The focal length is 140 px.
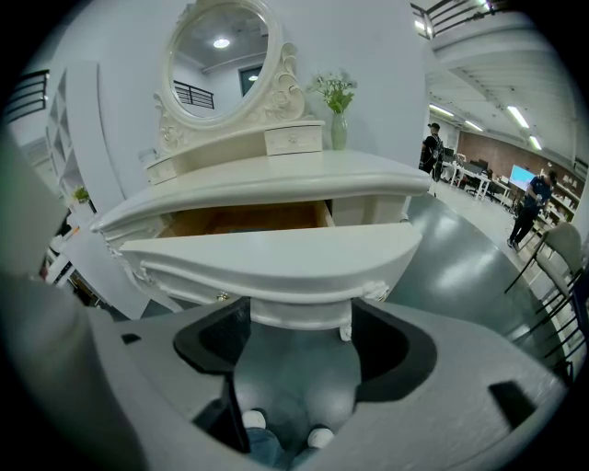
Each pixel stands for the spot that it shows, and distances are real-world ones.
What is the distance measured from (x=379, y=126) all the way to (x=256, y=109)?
1.600ft

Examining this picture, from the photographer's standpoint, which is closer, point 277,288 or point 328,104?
point 277,288

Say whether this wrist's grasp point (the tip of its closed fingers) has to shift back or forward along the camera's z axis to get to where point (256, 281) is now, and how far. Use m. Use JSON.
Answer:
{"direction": "back", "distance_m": 0.021}

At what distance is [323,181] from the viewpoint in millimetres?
147

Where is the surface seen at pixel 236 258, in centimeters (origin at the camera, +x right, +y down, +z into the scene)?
(-4.2, 2.0, 9.3)

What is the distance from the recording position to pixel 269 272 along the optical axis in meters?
0.083

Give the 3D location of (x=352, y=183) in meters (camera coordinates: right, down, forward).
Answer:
(0.067, -0.055, 0.150)

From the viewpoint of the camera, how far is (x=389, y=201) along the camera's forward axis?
18.7 centimetres

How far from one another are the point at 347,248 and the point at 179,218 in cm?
32.9

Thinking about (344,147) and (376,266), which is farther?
(344,147)

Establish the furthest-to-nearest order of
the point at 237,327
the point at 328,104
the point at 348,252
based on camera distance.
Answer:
the point at 328,104
the point at 348,252
the point at 237,327

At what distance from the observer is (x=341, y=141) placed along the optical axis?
417 mm

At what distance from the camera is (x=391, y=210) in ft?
0.643

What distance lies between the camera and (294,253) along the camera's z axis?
3.72 inches

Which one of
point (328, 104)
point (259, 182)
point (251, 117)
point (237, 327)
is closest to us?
point (237, 327)

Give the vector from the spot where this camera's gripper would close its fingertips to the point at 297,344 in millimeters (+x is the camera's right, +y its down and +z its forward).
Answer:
(17, 464, 412)

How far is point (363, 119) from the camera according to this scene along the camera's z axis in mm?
422

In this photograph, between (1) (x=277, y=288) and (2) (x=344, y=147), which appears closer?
(1) (x=277, y=288)

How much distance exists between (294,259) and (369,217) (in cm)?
18.4

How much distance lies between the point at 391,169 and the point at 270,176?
0.166 m

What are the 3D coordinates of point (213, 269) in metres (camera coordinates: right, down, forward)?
(-0.058, 0.028, 0.088)

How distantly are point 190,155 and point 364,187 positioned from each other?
0.640 metres

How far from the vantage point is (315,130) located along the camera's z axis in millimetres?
351

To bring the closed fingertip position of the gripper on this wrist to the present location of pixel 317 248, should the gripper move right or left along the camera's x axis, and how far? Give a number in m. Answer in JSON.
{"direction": "right", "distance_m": 0.023}

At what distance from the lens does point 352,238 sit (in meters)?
0.099

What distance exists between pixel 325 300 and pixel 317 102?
1.913 ft

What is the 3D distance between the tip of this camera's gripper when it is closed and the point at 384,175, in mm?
176
